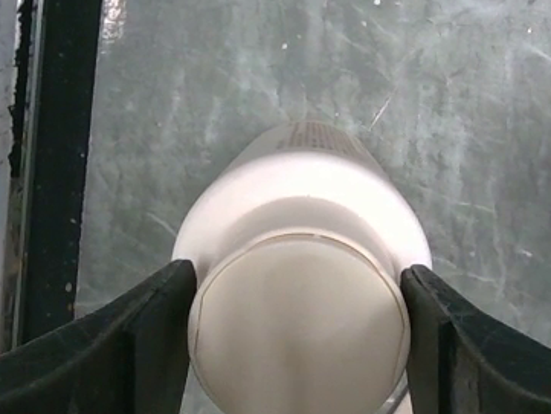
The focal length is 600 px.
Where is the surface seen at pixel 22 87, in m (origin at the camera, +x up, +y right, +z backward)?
(0.053, -0.113, -0.275)

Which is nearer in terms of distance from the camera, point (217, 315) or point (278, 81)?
point (217, 315)

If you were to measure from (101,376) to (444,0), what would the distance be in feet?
0.74

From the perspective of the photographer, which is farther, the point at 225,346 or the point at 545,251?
the point at 545,251

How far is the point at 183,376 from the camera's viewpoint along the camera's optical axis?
134mm

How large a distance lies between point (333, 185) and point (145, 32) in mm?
156

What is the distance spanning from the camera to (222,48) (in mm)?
264

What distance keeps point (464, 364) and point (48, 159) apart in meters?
0.24

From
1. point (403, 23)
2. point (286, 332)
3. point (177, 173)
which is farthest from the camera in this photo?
point (177, 173)

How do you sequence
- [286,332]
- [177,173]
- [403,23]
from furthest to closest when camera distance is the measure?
[177,173] > [403,23] > [286,332]

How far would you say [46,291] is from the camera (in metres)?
0.30

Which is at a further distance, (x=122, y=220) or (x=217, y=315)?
(x=122, y=220)

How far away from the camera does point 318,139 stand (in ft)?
0.61

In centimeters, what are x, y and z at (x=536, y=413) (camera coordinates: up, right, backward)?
(-2.2, 2.8, -6.2)

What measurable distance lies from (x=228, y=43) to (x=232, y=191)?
0.435 feet

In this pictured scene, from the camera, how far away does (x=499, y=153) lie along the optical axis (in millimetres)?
266

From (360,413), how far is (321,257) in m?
0.04

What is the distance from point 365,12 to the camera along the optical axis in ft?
0.84

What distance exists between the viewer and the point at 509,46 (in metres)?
0.26

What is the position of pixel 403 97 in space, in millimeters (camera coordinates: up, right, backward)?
(49, 57, -264)

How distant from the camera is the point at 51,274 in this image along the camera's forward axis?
0.971 feet

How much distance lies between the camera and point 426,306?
0.388ft

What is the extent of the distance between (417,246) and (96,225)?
180mm
